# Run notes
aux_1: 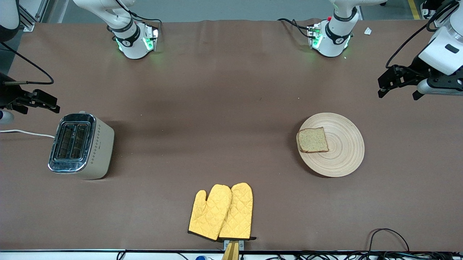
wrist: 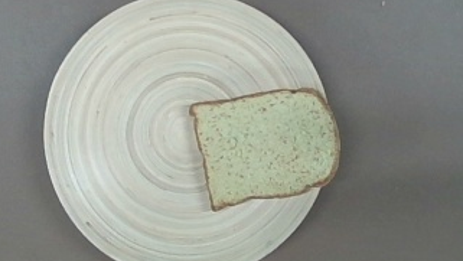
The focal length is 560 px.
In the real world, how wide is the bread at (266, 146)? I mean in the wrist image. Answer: Around 5.7 inches, I'd say.
